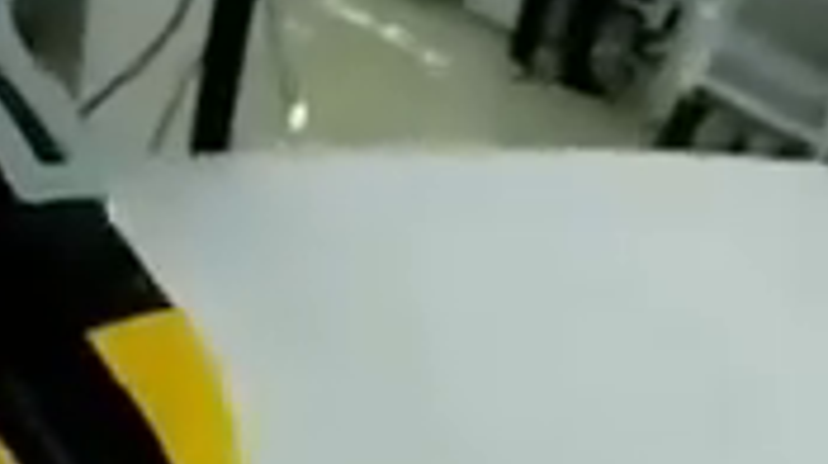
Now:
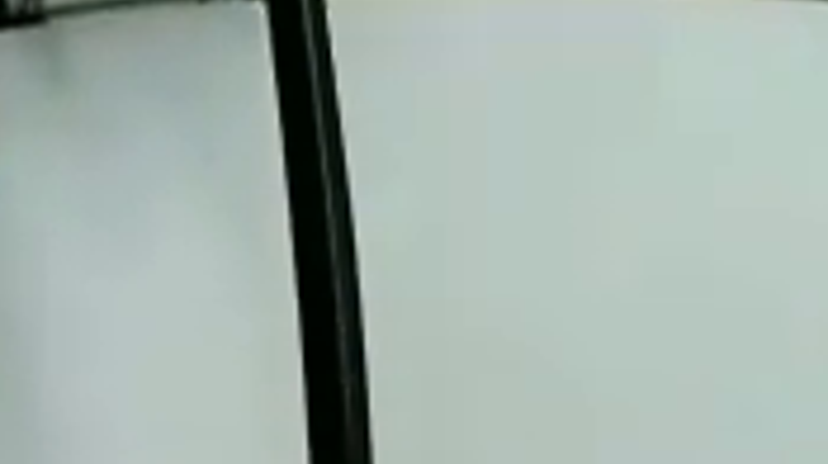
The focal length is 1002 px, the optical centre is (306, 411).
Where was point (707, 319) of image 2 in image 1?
[593, 367]
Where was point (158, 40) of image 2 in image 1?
[157, 178]
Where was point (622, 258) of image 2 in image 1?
[526, 329]
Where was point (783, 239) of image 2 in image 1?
[639, 317]
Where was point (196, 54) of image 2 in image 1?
[189, 190]
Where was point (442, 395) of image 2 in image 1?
[422, 411]
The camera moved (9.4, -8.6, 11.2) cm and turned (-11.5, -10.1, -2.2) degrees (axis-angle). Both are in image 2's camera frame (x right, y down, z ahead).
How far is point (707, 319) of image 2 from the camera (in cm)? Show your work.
Match in image 1: (593, 367)
Lens distortion: too large to triangulate
Estimated depth ≈ 39.2 cm
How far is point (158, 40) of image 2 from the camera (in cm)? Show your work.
Match in image 1: (157, 178)
Lens distortion: too large to triangulate
Estimated depth ≈ 47.5 cm
